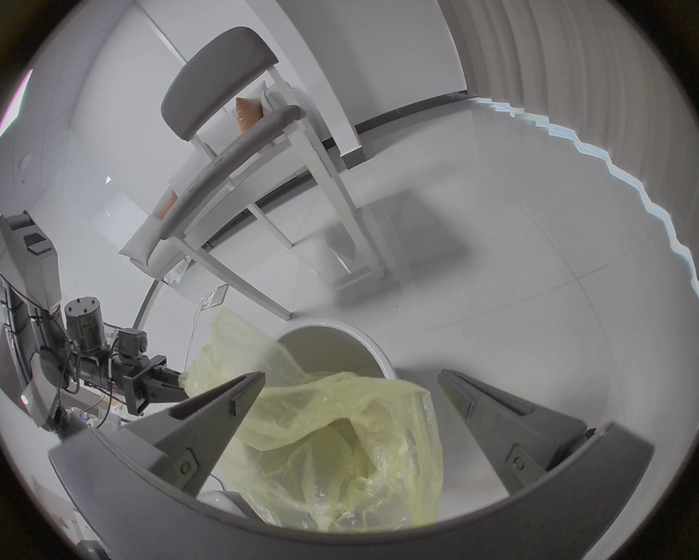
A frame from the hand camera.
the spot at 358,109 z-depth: 49 inches
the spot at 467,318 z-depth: 14 inches
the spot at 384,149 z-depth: 40 inches
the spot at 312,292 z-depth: 24 inches
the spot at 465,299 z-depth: 15 inches
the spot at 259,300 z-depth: 20 inches
